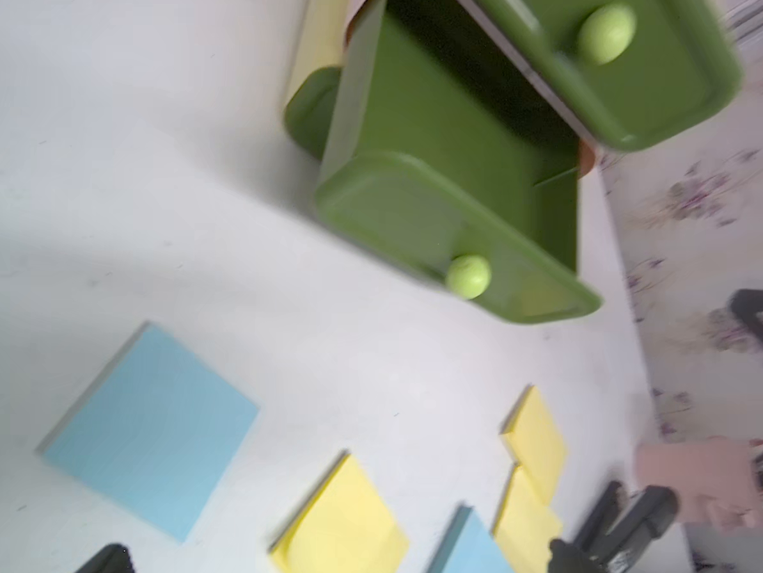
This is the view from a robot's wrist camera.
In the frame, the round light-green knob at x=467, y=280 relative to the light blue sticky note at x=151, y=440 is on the right.
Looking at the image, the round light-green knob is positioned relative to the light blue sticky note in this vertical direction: up.
